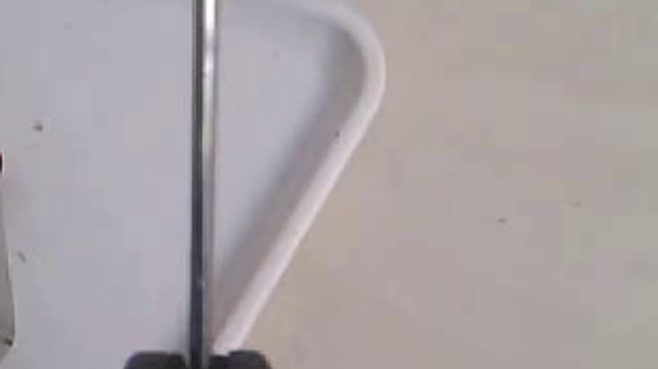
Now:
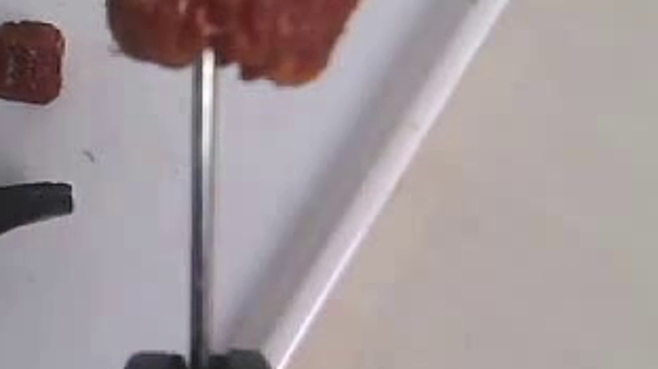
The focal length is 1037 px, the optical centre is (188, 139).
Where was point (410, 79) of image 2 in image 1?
[289, 194]
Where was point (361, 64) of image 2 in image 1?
[250, 182]
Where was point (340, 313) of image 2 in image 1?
out of view
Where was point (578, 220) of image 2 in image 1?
[420, 307]
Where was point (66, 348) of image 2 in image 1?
out of view
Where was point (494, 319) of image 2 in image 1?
out of view
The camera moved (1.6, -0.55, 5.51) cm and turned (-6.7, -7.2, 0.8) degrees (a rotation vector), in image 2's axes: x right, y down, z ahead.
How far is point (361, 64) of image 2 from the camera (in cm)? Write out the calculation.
In image 1: (250, 182)
Lens distortion: small
Without the rotation = (250, 182) rotated by (6.7, 7.2, -0.8) degrees = (383, 58)
Parallax in x = 383 - 361 = 22 px
Pixels from centre = 383 - 188 = 195 px
Depth = (focal length · move right - pixels from centre · move ahead) / parallax = (1037 · 1.6 - 195 · 5.51) / 22 = (1659.2 - 1074.45) / 22 = 584.75 / 22 = 26.6 cm
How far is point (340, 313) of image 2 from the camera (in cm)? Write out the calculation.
In image 1: out of view, so can't triangulate
Depth by eye ≈ 24.2 cm
